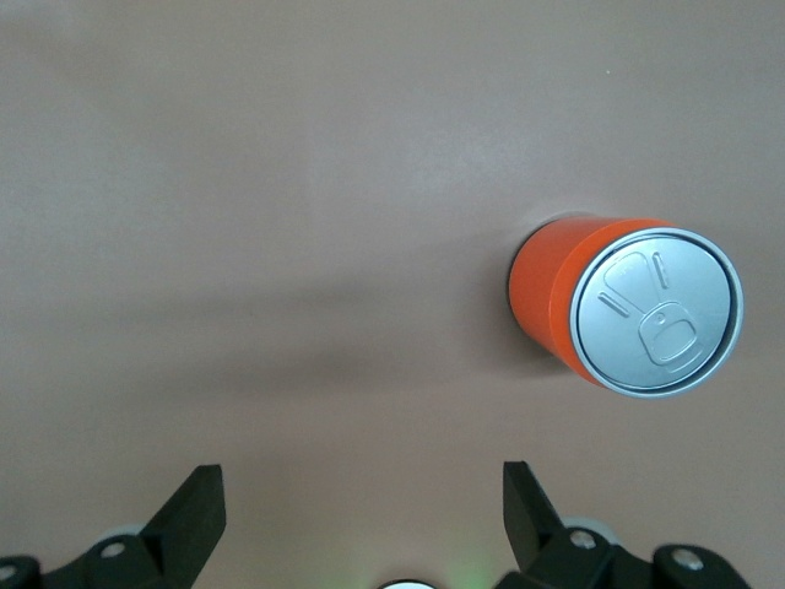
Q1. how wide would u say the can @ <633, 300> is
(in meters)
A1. My estimate is 0.165 m.

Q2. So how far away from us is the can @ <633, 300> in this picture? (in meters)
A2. Somewhere near 0.444 m.

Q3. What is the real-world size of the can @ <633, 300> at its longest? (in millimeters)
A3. My estimate is 247 mm.

